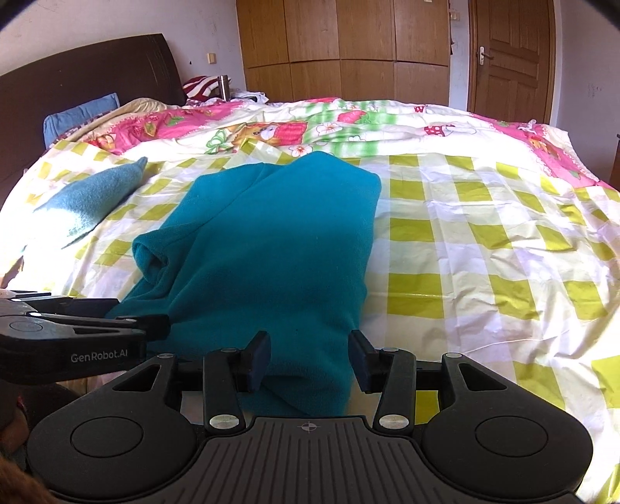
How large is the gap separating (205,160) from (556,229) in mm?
724

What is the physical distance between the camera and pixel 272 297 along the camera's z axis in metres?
0.222

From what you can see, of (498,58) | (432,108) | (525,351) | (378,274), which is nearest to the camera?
(525,351)

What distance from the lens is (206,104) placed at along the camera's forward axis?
4.256 feet

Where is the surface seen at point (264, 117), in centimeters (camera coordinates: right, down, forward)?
(-16.0, -51.3, 87.7)

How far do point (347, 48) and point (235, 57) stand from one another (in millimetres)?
925

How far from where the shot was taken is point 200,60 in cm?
153.0

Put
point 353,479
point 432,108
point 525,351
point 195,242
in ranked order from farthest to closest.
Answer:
1. point 432,108
2. point 195,242
3. point 525,351
4. point 353,479

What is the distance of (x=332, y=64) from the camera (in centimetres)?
183.6

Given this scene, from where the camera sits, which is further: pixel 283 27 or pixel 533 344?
pixel 283 27

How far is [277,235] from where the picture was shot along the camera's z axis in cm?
26.8

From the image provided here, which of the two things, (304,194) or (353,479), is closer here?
(353,479)

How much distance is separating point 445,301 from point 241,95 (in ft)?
6.242

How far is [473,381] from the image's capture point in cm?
7.3

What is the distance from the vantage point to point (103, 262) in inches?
13.50

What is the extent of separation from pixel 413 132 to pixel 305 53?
1.875m

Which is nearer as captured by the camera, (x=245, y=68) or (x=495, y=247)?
(x=495, y=247)

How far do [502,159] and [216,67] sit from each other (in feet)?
6.872

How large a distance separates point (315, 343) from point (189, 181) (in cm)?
50.7

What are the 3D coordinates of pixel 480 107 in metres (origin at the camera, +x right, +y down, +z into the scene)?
(1.604, -1.533, 2.094)

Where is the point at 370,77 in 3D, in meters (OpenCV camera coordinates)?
(0.448, -1.465, 1.833)

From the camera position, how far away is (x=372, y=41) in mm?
1622

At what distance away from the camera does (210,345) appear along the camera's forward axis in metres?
0.177
